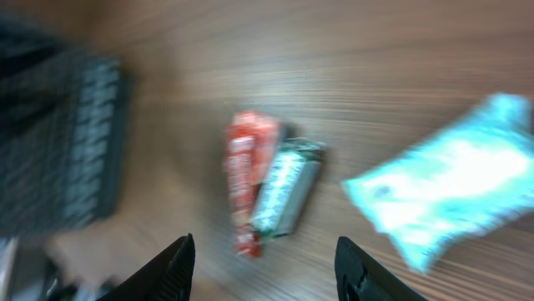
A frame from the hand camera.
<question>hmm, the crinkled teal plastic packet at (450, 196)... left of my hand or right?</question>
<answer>Confirmed: right.</answer>
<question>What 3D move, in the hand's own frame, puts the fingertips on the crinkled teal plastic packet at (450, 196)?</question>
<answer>Go 4.8 in right, 1.1 in down and 3.0 in forward.</answer>
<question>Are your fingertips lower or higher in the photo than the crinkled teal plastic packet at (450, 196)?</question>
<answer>The fingertips are lower in the photo.</answer>
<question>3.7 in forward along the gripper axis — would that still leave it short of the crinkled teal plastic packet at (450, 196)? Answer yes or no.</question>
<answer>No.</answer>
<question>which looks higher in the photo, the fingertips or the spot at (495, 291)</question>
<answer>The fingertips are higher in the photo.</answer>
